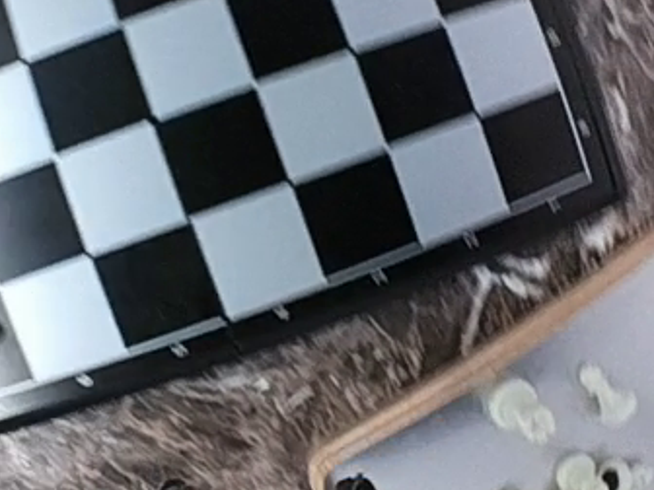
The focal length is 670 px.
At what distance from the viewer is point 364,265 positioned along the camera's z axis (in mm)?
204

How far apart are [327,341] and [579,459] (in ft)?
0.355

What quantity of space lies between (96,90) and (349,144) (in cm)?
7.8

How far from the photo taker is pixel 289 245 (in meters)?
0.200

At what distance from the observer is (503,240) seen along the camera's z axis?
211 millimetres

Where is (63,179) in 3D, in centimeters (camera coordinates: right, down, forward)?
(-7.9, -1.9, 18.8)

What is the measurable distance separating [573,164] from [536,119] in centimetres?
2.0

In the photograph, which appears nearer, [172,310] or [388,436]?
[172,310]

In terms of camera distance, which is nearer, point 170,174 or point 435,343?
point 170,174

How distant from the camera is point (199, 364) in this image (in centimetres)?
20.0

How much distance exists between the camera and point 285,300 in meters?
0.202

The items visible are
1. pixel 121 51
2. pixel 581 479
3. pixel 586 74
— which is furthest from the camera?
pixel 581 479

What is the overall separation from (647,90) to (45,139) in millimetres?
215

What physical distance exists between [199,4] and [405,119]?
0.072 metres

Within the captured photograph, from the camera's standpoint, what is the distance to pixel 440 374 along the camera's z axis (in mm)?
221

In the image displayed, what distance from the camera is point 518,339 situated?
0.721ft

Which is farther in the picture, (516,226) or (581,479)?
(581,479)

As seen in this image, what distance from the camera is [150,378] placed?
198mm

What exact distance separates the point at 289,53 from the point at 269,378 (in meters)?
0.105

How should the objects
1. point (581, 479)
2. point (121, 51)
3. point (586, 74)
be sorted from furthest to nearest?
point (581, 479) → point (586, 74) → point (121, 51)

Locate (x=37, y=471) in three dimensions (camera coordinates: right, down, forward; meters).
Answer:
(-0.099, 0.082, 0.211)

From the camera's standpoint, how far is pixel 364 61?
7.80 inches

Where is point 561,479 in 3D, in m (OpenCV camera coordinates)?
(0.089, 0.089, 0.233)
